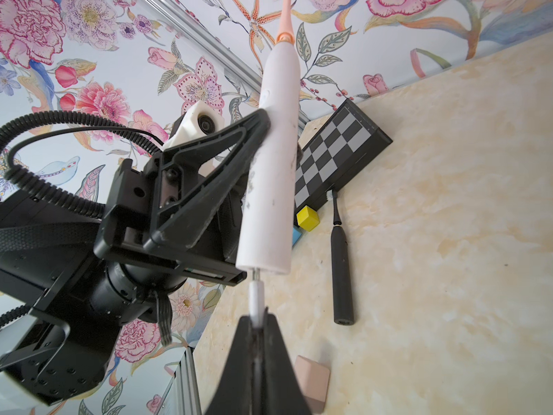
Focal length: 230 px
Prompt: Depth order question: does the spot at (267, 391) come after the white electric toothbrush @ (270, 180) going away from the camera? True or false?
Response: false

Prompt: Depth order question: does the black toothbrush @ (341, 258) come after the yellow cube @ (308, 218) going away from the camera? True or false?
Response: false

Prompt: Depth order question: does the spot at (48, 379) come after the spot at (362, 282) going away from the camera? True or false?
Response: false

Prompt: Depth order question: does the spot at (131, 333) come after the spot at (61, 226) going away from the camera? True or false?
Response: true

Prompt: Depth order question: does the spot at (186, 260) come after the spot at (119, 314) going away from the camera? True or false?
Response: false

